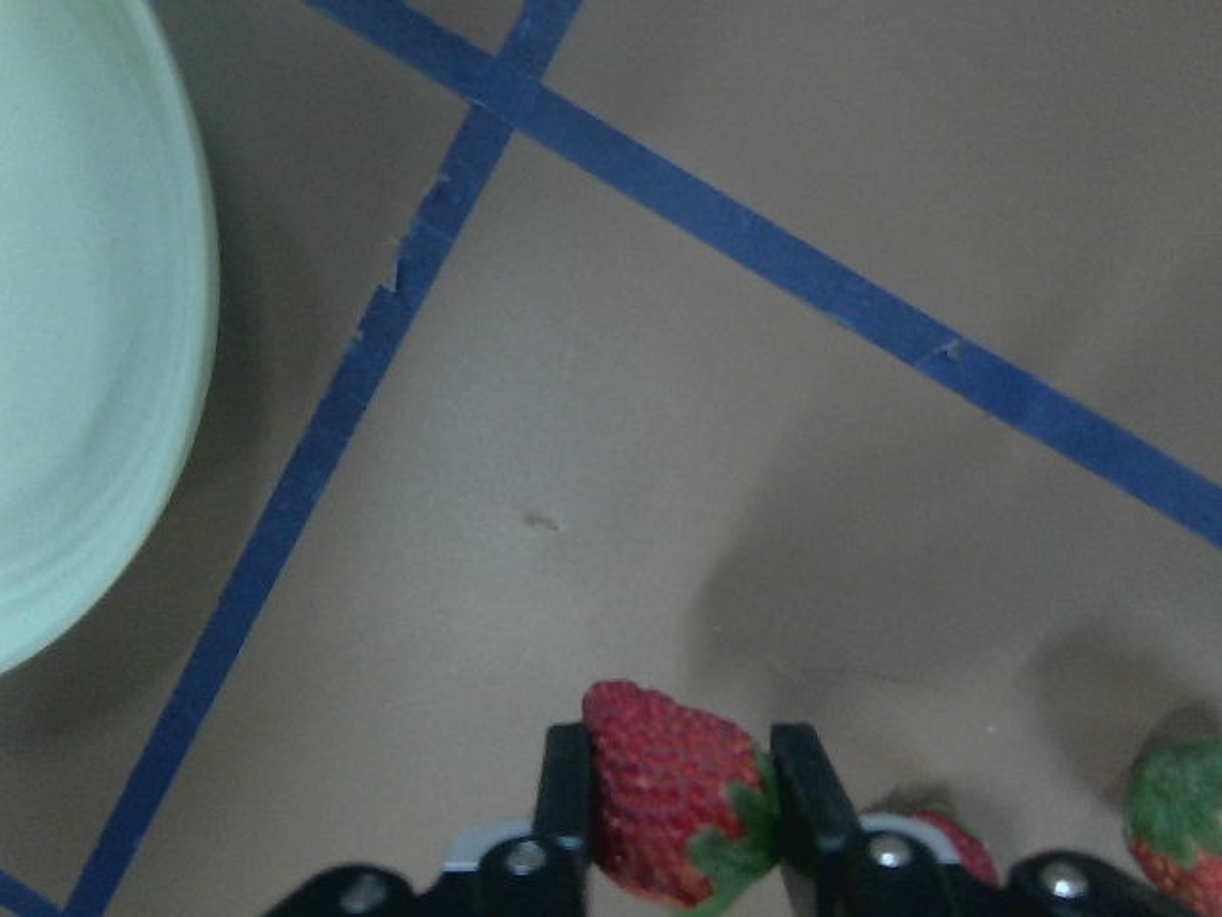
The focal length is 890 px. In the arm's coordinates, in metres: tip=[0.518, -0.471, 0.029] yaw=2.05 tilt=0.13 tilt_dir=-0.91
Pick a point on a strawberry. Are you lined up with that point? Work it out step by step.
Strawberry: pixel (684, 820)
Spot straight below the gripper: (681, 780)
Gap right in the image: about 0.002 m
Gap up in the image: about 0.006 m, ignoring height (the point only appears below the landing spot because of the viewpoint)
Image right, in the arm's axes = (cos(yaw), sin(yaw)) = (cos(2.05), sin(2.05)) = (-0.461, 0.887)
Image up, in the arm's axes = (-sin(yaw), cos(yaw)) = (-0.887, -0.461)
Move = gap right * image right + gap up * image up = 0.002 * (-0.461, 0.887) + 0.006 * (-0.887, -0.461) = (-0.006, -0.001) m
Target = tip + move = (0.518, -0.471) + (-0.006, -0.001) = (0.512, -0.472) m
Length of the move = sqrt((-0.006)^2 + (-0.001)^2) = 0.006 m
Lined up (within 0.02 m)? 0.006 < 0.02, so yes
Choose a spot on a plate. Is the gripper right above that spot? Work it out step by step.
Plate: pixel (107, 234)
Spot straight below the gripper: (681, 780)
Gap right in the image: about -0.116 m
Gap up in the image: about 0.103 m
Image right, in the arm's axes = (cos(yaw), sin(yaw)) = (cos(2.05), sin(2.05)) = (-0.461, 0.887)
Image up, in the arm's axes = (-sin(yaw), cos(yaw)) = (-0.887, -0.461)
Move = gap right * image right + gap up * image up = -0.116 * (-0.461, 0.887) + 0.103 * (-0.887, -0.461) = (-0.038, -0.150) m
Target = tip + move = (0.518, -0.471) + (-0.038, -0.150) = (0.480, -0.621) m
Length of the move = sqrt((-0.038)^2 + (-0.150)^2) = 0.155 m
Lined up (within 0.02 m)? 0.155 >= 0.02, so no
